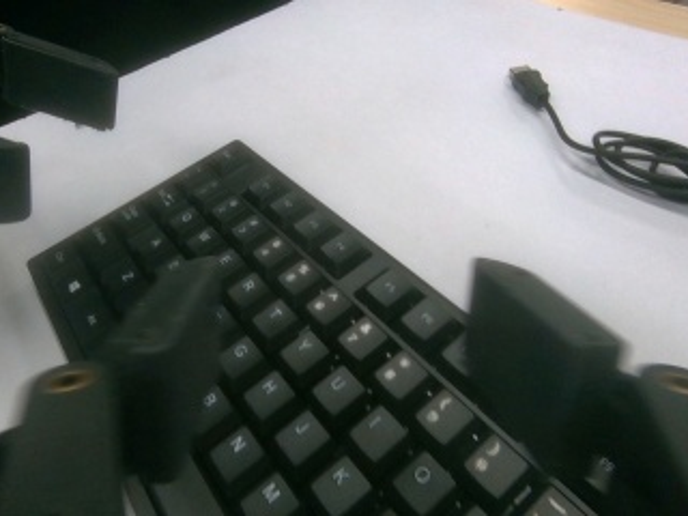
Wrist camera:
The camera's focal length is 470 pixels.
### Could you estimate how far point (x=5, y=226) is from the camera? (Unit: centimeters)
Roughly 25.4 centimeters.

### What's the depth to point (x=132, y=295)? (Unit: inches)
Roughly 7.5 inches.

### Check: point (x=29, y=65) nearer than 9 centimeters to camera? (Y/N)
N.

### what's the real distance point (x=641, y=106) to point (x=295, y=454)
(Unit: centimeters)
Roughly 27.4 centimeters.

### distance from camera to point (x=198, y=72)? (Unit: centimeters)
Roughly 35.6 centimeters.

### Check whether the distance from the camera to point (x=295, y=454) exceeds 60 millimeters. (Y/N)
Y.

